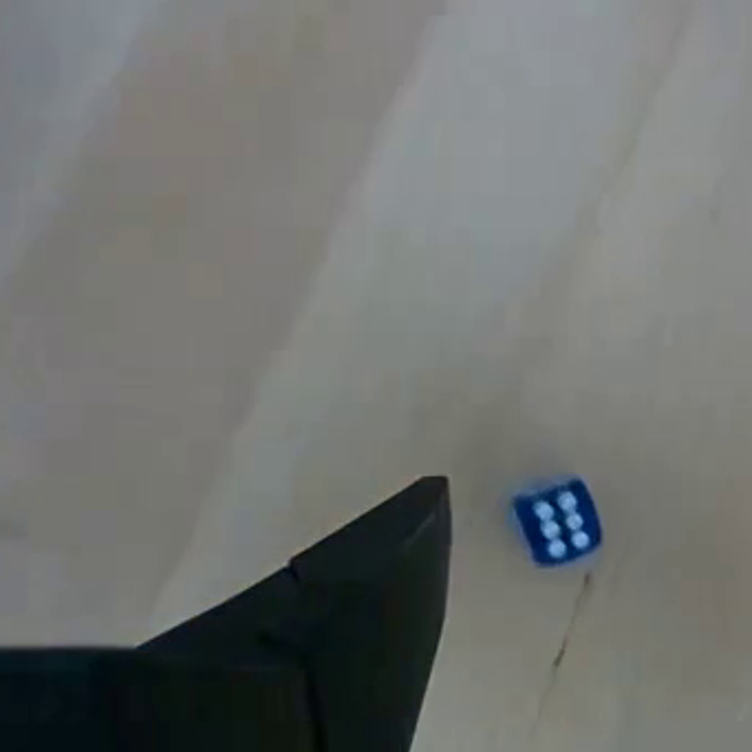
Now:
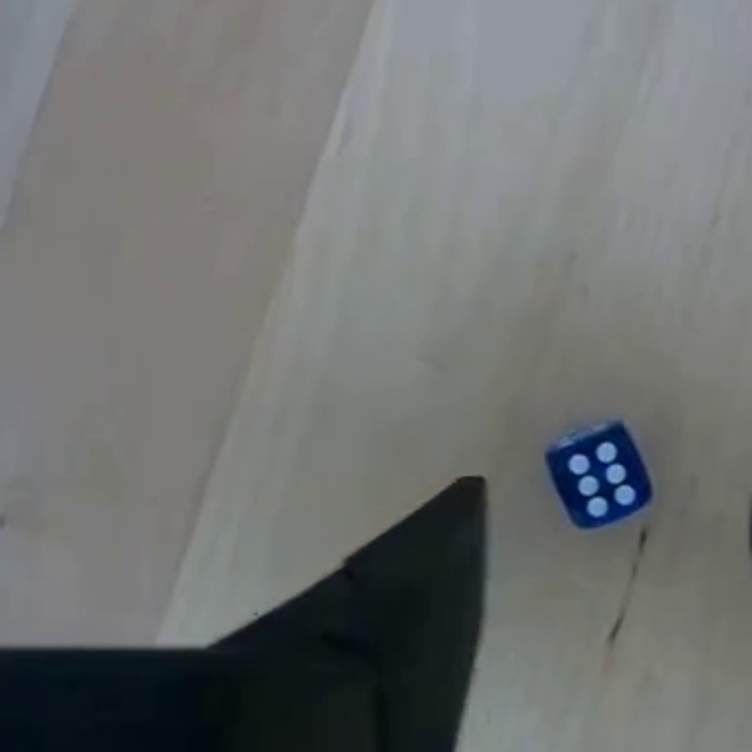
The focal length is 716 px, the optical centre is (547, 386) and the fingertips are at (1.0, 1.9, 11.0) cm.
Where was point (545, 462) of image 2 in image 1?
[511, 507]
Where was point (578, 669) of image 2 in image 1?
[522, 692]
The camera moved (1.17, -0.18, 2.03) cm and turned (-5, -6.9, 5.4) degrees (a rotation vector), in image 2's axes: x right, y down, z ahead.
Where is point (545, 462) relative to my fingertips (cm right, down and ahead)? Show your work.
In image 1: (511, 507)
Lens distortion: small
Corrected for the turn = (511, 507) rotated by (5, 6.9, -5.4) degrees = (606, 442)
Shift in x = 606 - 545 = 61 px
Pixels from centre = 606 - 547 = 59 px
Depth = (focal length * move right - pixels from centre * move ahead) / shift = (716 * 1.17 - 59 * 2.03) / 61 = (837.72 - 119.77) / 61 = 717.95 / 61 = 11.8 cm
Right of the camera = (x - centre x) * depth / focal length = (545 - 547) * 11.8 / 716 = 0.0 cm
Down from the camera = (y - centre y) * depth / focal length = (462 - 386) * 11.8 / 716 = 1.3 cm
From the fingertips = (right, down, depth) - fingertips = (0.0, 1.3, 11.8) - (1.0, 1.9, 11.0) = (-1.0, -0.6, 0.8) cm
Between the fingers? maybe
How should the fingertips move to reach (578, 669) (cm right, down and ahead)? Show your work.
In image 1: (522, 692)
Lens distortion: small
Corrected for the turn = (522, 692) rotated by (5, 6.9, -5.4) degrees = (633, 619)
Shift in x = 633 - 578 = 55 px
Pixels from centre = 633 - 547 = 86 px
Depth = (focal length * move right - pixels from centre * move ahead) / shift = (716 * 1.17 - 86 * 2.03) / 55 = (837.72 - 174.58) / 55 = 663.14 / 55 = 12.1 cm
Right of the camera = (x - centre x) * depth / focal length = (578 - 547) * 12.1 / 716 = 0.5 cm
Down from the camera = (y - centre y) * depth / focal length = (669 - 386) * 12.1 / 716 = 4.8 cm
From the fingertips = (right, down, depth) - fingertips = (0.5, 4.8, 12.1) - (1.0, 1.9, 11.0) = (-0.5, 2.9, 1.1) cm
Between the fingers? no
